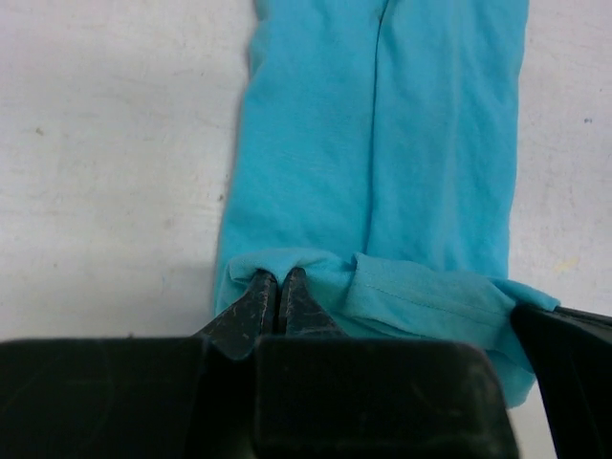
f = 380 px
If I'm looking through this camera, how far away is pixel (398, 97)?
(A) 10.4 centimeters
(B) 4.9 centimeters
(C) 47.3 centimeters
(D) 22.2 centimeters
(D)
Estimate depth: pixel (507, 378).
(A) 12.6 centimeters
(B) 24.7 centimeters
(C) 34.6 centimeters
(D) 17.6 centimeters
(D)
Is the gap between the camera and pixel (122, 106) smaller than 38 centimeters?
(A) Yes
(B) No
(A)
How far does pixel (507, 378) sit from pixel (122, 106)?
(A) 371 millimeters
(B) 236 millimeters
(B)
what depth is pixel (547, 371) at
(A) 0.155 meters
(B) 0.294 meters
(A)
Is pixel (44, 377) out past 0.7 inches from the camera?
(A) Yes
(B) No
(A)
